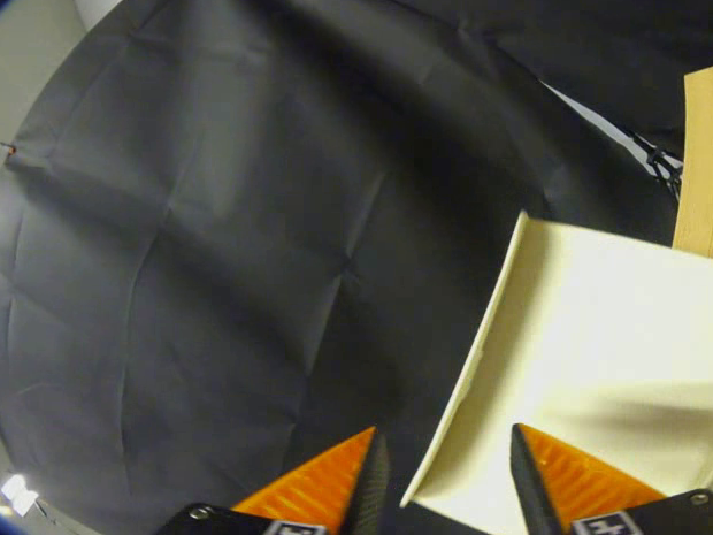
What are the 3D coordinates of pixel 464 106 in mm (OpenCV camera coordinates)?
(199, -375, 673)

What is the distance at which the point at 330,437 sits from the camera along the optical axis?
2.204 ft

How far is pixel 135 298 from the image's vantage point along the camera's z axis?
63.1 centimetres

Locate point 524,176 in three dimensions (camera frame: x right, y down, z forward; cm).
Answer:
(34.1, -22.1, 70.5)

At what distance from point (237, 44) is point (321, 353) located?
2.422ft

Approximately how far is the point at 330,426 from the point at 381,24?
93.3cm

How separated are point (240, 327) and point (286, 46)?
63.2cm

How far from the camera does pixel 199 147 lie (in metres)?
0.647

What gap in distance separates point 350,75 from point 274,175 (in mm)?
276

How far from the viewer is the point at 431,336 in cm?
69.1

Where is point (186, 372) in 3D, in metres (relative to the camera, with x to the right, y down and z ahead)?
(-0.331, 0.218, 0.640)

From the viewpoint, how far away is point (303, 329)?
67.7 cm

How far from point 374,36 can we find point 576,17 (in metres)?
0.404

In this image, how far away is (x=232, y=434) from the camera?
0.649m

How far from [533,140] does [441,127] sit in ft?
0.647

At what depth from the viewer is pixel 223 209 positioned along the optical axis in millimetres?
655

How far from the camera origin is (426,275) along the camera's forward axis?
2.255 ft

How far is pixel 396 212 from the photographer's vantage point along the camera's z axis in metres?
0.679
